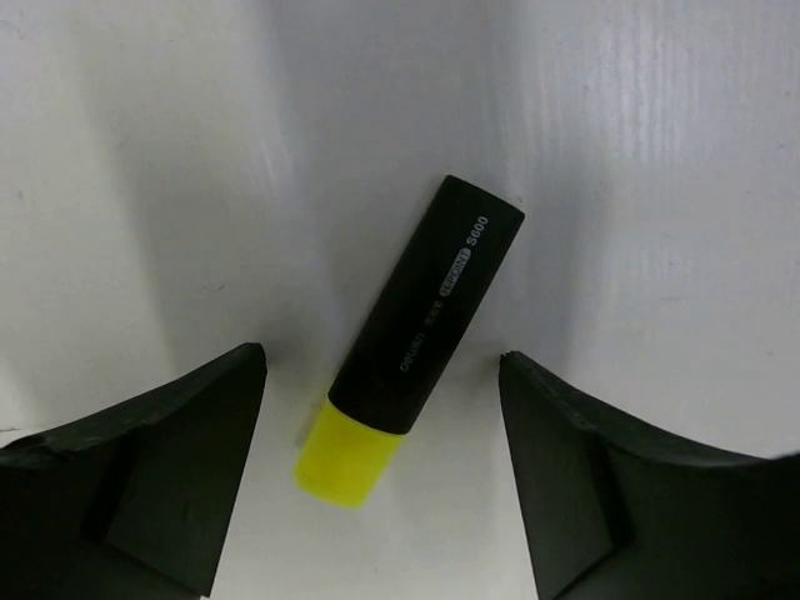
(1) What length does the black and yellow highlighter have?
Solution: approx. 10 cm
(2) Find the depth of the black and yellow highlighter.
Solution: approx. 13 cm
